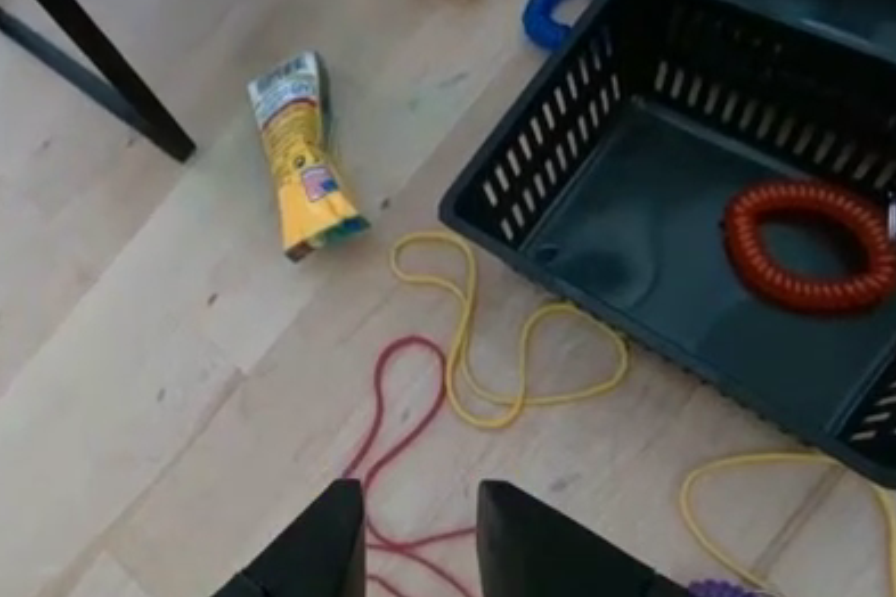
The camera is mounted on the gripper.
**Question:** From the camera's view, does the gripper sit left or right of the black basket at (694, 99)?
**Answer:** left

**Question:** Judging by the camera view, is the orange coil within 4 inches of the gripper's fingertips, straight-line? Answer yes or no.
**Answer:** no

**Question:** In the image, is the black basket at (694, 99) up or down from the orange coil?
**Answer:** up

